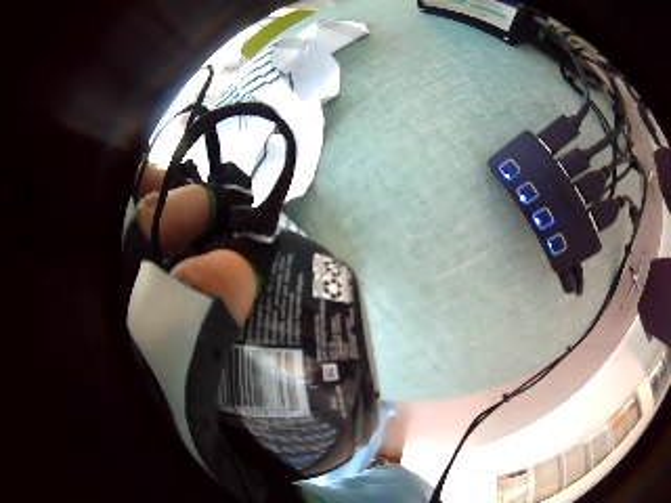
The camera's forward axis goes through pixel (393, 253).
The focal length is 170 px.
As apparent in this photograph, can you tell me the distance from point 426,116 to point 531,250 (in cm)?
12.9

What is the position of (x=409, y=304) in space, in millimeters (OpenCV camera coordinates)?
(15, 46, 150)

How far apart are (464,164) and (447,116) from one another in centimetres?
4.0

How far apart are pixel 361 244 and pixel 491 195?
4.32 inches

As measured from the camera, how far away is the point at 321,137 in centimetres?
12.0

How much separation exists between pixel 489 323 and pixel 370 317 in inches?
4.59

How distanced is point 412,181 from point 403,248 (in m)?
0.053

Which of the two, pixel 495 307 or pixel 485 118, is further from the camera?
pixel 495 307

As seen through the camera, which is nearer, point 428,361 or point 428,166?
point 428,166

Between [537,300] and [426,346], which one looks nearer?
[537,300]

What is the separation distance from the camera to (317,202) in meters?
0.146

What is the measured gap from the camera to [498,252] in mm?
116

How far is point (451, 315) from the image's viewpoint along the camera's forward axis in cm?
14.3

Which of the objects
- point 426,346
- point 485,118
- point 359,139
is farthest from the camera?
point 426,346

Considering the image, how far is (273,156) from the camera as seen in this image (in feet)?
0.362

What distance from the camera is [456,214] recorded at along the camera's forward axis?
4.66 inches

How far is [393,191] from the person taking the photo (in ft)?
0.413

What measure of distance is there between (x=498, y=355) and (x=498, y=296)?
0.078 m

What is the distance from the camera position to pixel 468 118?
0.090 meters

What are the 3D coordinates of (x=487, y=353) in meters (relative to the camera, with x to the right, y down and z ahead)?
(0.100, 0.105, 0.144)

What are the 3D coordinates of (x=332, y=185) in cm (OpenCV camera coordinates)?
(-5.3, -6.0, 13.7)

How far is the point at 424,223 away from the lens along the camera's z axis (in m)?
0.127

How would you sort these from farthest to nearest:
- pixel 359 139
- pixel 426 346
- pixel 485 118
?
pixel 426 346, pixel 359 139, pixel 485 118
